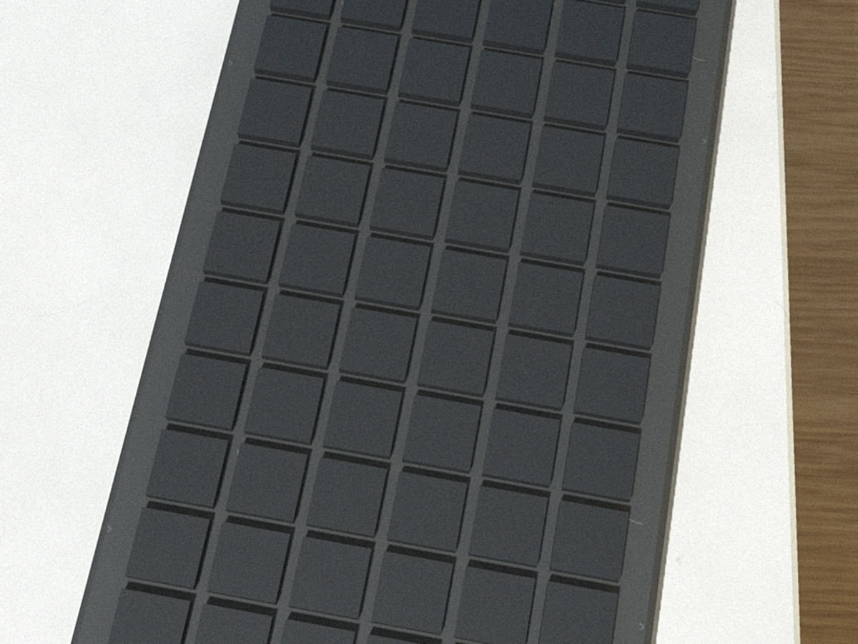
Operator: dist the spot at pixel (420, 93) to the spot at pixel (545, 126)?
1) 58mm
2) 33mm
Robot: 2
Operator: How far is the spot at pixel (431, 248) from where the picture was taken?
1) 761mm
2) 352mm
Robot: 2
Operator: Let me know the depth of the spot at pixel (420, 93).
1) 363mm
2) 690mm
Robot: 1
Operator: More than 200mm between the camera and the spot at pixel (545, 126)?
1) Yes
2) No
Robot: 1
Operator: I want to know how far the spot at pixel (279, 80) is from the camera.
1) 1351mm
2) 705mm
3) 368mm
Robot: 3
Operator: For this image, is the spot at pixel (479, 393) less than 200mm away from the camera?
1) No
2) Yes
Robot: 1
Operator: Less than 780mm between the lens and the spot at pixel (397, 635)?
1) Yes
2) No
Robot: 1
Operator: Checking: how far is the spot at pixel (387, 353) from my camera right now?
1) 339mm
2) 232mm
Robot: 1
